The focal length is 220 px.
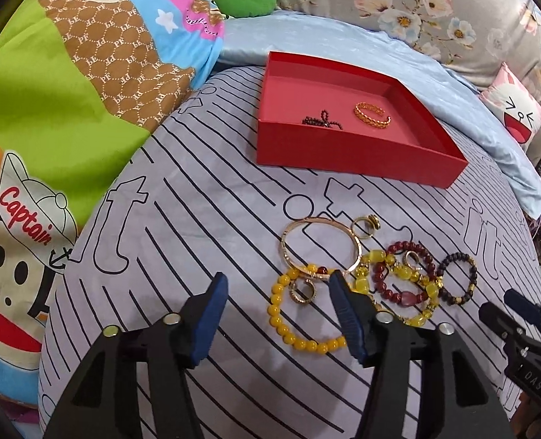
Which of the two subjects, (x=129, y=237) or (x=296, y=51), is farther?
(x=296, y=51)

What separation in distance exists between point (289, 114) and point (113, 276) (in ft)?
0.840

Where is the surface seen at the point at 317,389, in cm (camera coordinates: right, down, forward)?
(2.9, 10.8, 10.8)

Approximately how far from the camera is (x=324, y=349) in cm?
12.0

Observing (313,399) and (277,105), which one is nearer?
(313,399)

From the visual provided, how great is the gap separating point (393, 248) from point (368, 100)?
283mm

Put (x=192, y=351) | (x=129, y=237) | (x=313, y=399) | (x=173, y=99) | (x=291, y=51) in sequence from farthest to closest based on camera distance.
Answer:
(x=291, y=51), (x=173, y=99), (x=129, y=237), (x=313, y=399), (x=192, y=351)

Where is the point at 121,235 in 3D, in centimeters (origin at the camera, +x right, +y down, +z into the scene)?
(-12.0, 1.3, 15.1)

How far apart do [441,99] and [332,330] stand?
21.11 inches

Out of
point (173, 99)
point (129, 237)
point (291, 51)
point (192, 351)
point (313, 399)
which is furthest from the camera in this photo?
point (291, 51)

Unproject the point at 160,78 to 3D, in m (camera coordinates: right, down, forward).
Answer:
(-0.173, -0.218, 0.265)

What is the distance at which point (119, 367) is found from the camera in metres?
0.047

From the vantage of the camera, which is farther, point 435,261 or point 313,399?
point 435,261

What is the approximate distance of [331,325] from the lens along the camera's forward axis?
133 millimetres

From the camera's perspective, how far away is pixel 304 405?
10.2 cm

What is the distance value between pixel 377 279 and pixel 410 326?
85mm

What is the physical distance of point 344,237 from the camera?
6.71 inches

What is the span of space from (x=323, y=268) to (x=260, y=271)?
4.4 centimetres

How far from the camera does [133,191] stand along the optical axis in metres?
0.174

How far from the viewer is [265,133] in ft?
0.561

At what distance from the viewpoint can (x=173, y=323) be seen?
0.070 metres

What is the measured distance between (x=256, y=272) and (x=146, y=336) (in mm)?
93

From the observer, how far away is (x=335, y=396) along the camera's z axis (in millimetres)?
105
